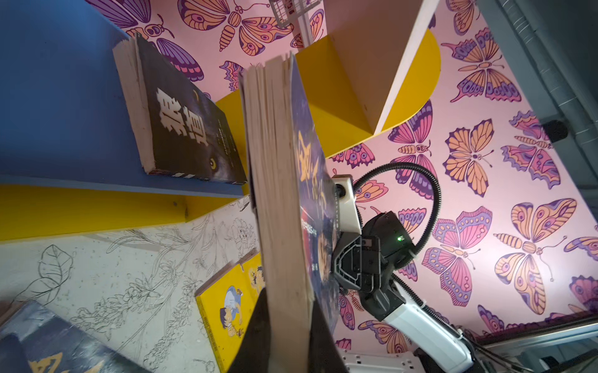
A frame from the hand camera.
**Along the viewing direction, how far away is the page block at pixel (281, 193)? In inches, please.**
3.1

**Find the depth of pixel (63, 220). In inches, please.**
9.6

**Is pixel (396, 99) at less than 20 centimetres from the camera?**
no

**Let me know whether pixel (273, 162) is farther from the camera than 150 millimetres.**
no

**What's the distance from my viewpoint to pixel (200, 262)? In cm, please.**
43.5

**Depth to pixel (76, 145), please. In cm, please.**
16.4

